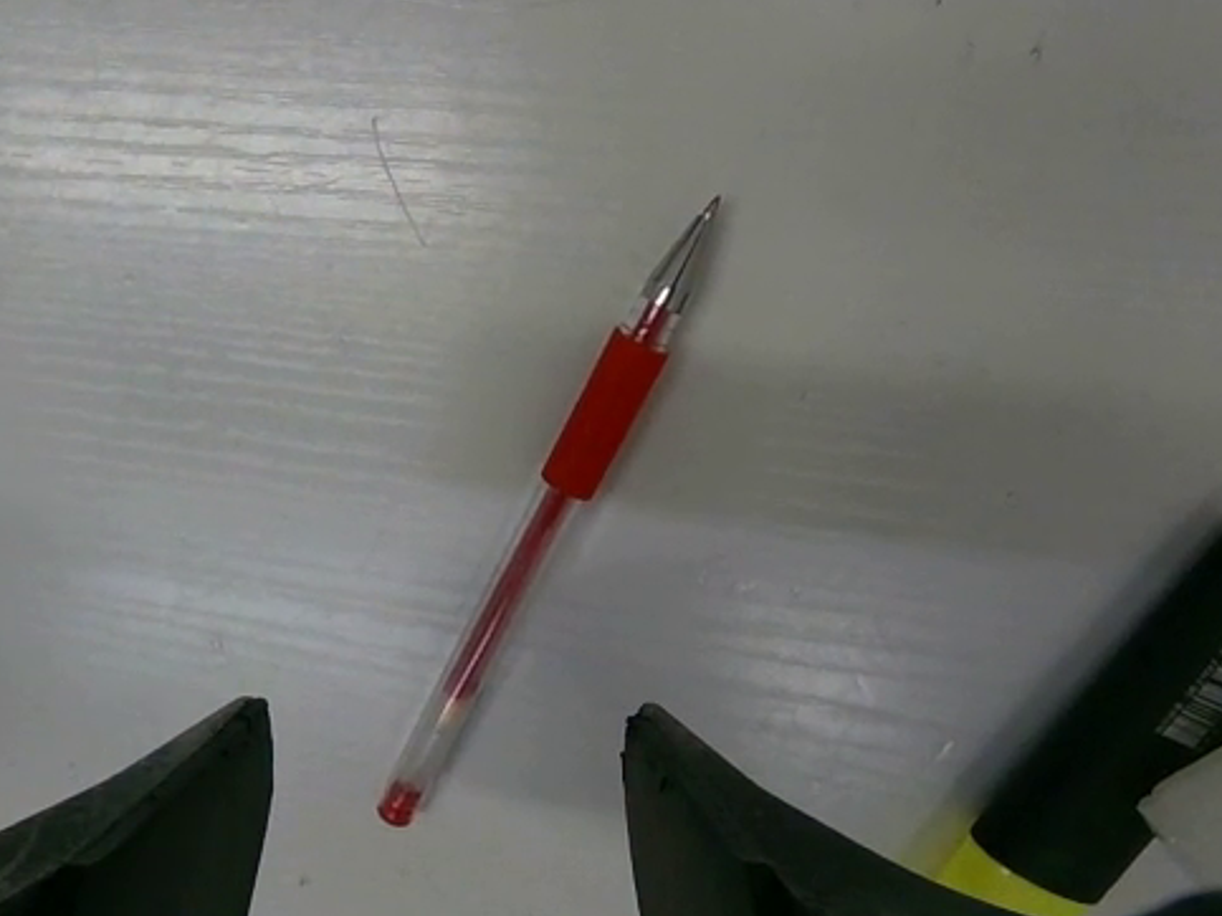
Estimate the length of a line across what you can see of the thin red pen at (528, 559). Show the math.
True span ≈ 13.7 cm
Edge pixels: (394, 822), (714, 199)
Apparent span = sqrt((714 - 394)^2 + (822 - 199)^2) = 700 px
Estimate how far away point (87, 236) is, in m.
0.18
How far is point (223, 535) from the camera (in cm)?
20.1
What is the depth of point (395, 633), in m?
0.20
